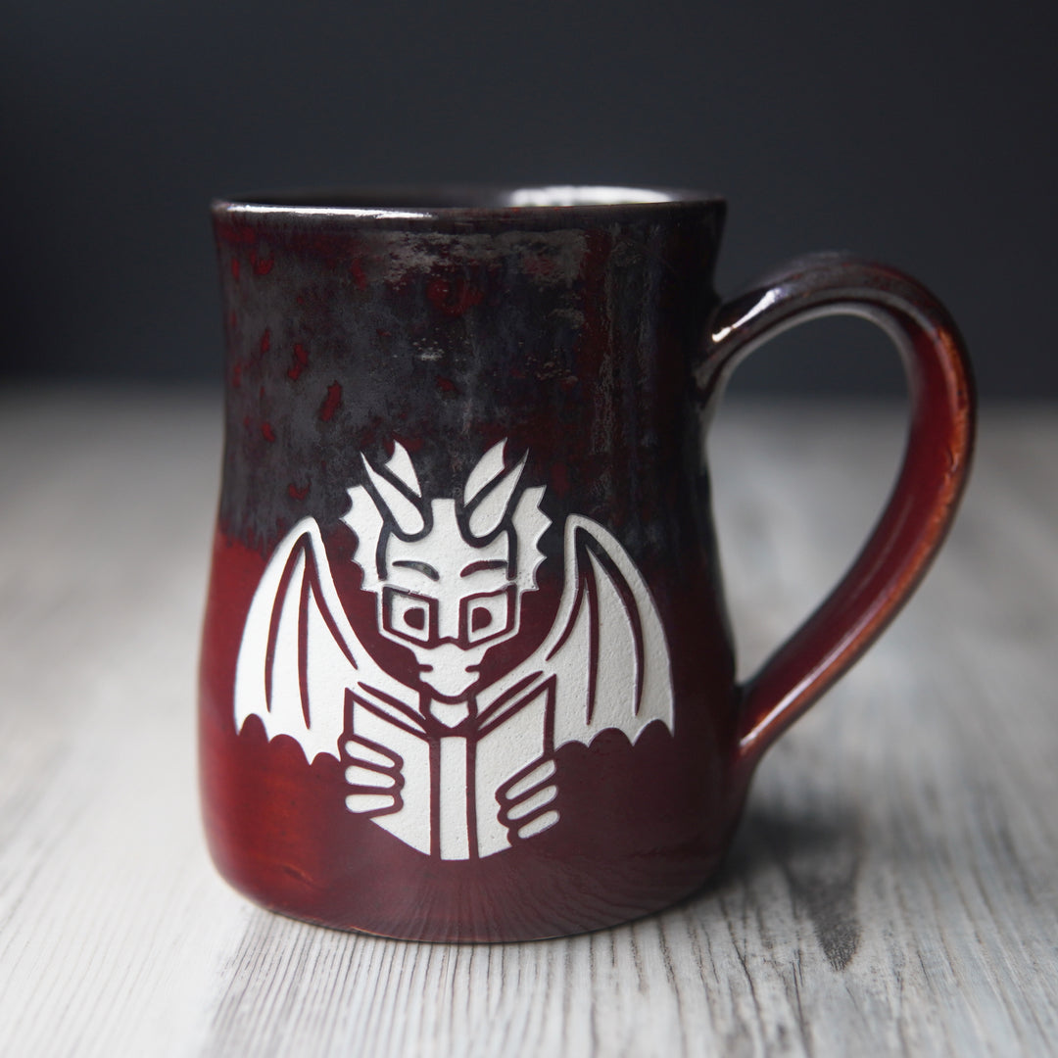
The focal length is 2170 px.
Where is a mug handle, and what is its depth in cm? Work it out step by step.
Position in the image: (911, 490)
Endpoints: (750, 765), (869, 262)
Size in pixels = √((869 − 750)² + (765 − 262)²) = 517 px
True size ≈ 8.5 cm
Depth = focal length × true size / size in pixels = 2170 × 8.5 / 517 = 35.7 cm
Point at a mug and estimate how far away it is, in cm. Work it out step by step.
Position in the image: (506, 553)
Endpoints: (380, 934), (634, 193)
Size in pixels = √((634 − 380)² + (934 − 193)²) = 783 px
True size ≈ 12.4 cm
Depth = focal length × true size / size in pixels = 2170 × 12.4 / 783 = 34.4 cm
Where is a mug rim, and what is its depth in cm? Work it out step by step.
Position in the image: (457, 201)
Endpoints: (212, 206), (719, 197)
Size in pixels = √((719 − 212)² + (206 − 197)²) = 507 px
True size ≈ 9.1 cm
Depth = focal length × true size / size in pixels = 2170 × 9.1 / 507 = 38.9 cm
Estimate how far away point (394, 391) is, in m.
0.335
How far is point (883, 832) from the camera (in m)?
0.403
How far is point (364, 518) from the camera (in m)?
0.339
